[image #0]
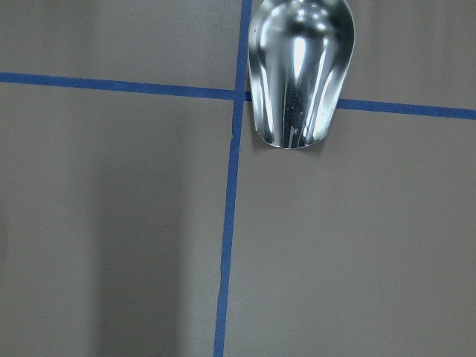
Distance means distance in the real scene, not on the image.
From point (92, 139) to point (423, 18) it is 356mm.
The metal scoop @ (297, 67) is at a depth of 316mm.
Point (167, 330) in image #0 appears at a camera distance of 349mm.
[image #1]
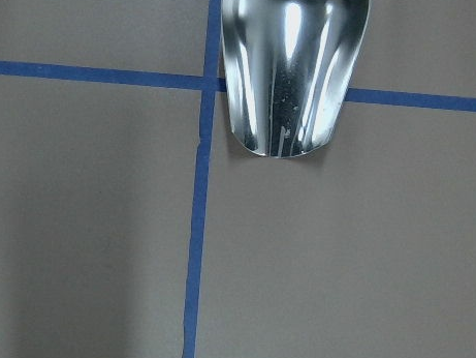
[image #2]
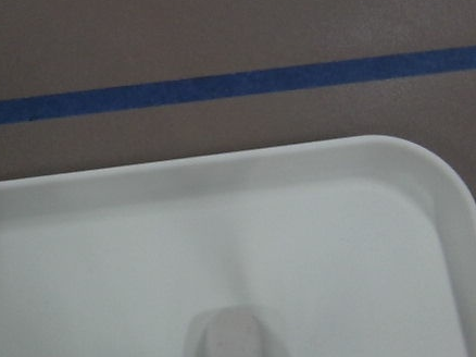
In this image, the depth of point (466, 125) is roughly 201mm.
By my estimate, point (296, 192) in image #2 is 186mm from the camera.
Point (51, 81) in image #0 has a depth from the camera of 346mm.
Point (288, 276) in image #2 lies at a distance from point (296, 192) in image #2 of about 31mm.
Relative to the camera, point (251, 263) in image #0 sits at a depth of 349mm.
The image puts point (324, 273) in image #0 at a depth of 351mm.
